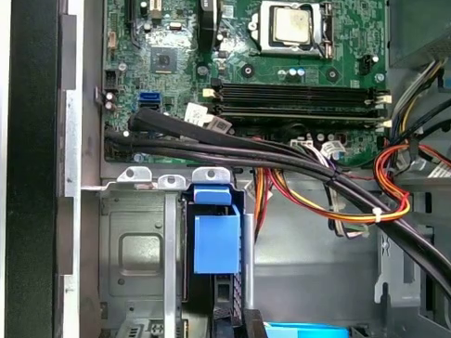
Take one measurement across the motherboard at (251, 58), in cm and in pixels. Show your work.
True size ≈ 24.4 cm
Edges: (104, 58), (384, 58)
Size in pixels = 384 - 104 = 280 px
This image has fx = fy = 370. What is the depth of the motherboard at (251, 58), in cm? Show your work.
Depth = focal length × true size / size in pixels = 370 × 24.4 / 280 = 32.2 cm
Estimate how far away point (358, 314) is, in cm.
33.2
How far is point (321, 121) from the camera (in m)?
0.295
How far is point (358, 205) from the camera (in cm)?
25.0
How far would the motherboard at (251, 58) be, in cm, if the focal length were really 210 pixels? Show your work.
Depth = focal length × true size / size in pixels = 210 × 24.4 / 280 = 18.3 cm
